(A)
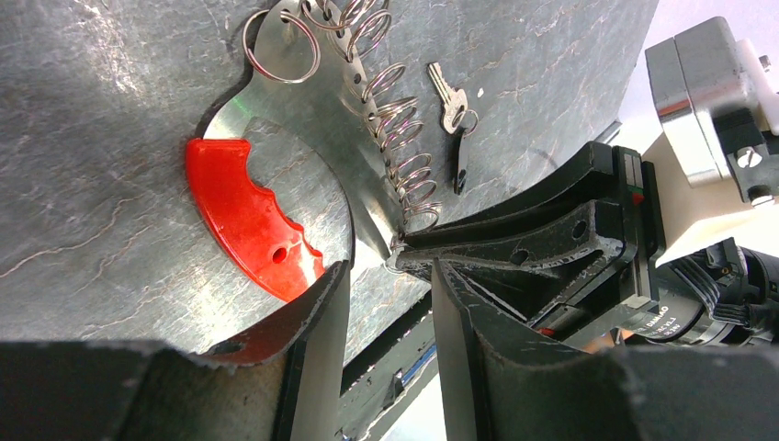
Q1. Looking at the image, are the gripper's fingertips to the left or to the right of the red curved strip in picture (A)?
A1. right

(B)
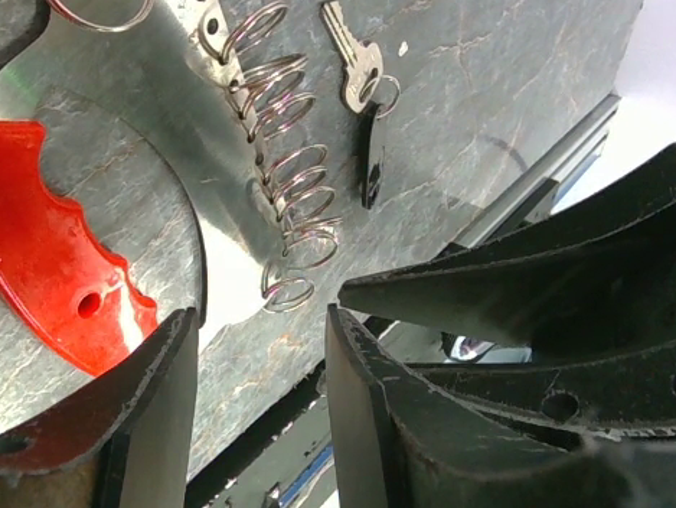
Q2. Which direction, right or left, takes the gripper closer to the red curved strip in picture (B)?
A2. left

